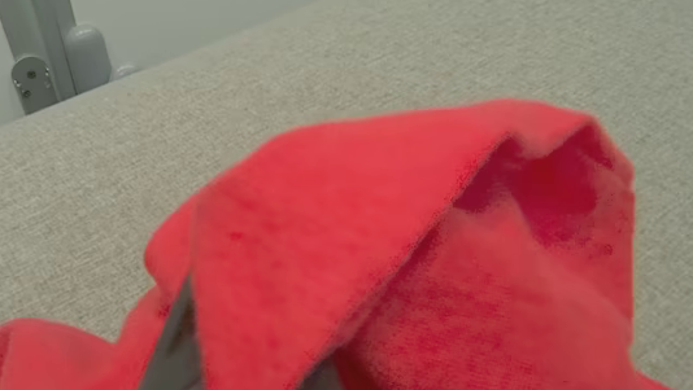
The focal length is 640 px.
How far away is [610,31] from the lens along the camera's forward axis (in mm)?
388

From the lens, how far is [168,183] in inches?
10.78

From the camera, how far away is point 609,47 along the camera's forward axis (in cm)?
37.6

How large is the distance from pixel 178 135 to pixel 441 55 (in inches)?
5.90

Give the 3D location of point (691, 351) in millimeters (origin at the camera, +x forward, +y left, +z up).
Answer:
(244, -119, -55)

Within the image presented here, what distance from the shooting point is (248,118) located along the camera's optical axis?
314 millimetres

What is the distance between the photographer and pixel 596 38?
0.381 meters

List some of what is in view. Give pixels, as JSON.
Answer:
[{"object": "red garment", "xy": [531, 321]}]

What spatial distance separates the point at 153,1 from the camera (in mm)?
608

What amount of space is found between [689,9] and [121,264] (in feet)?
1.172

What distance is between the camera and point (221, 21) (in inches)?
26.81

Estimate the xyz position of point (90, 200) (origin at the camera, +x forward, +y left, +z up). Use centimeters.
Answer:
(26.2, 11.1, -0.2)

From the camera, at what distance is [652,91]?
1.145 feet
